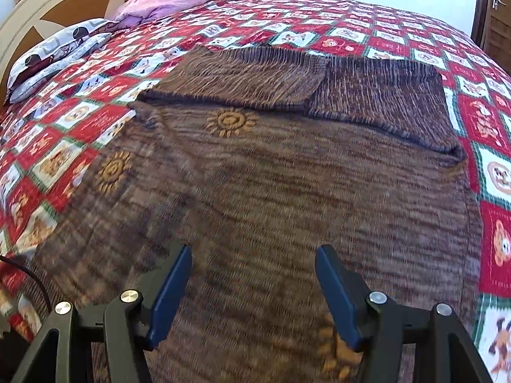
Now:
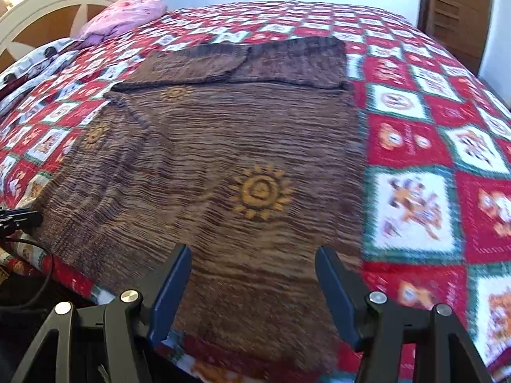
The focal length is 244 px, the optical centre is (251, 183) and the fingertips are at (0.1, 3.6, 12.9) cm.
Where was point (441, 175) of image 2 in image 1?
out of view
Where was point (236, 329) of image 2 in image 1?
out of view
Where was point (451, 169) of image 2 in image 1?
out of view
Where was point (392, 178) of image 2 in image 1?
[499, 316]
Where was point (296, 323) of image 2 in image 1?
out of view
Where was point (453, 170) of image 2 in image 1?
out of view
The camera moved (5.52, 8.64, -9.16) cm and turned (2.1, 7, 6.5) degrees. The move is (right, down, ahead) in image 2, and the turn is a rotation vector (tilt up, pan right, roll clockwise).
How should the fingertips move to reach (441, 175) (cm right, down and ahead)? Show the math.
In image 1: out of view, so can't triangulate
Depth by eye ≈ 18.2 cm
Right of the camera ≈ 18.2 cm
Down from the camera ≈ -0.8 cm
From the fingertips = (right, down, depth) − fingertips = (18.2, -0.8, 18.2) − (0.1, 3.6, 12.9) = (18.1, -4.4, 5.3) cm
Between the fingers? no
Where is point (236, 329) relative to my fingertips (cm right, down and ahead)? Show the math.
In image 1: out of view, so can't triangulate
Depth by eye ≈ 12.9 cm
Right of the camera ≈ -0.9 cm
Down from the camera ≈ 8.9 cm
From the fingertips = (right, down, depth) − fingertips = (-0.9, 8.9, 12.9) − (0.1, 3.6, 12.9) = (-1.0, 5.3, 0.0) cm
Between the fingers? no
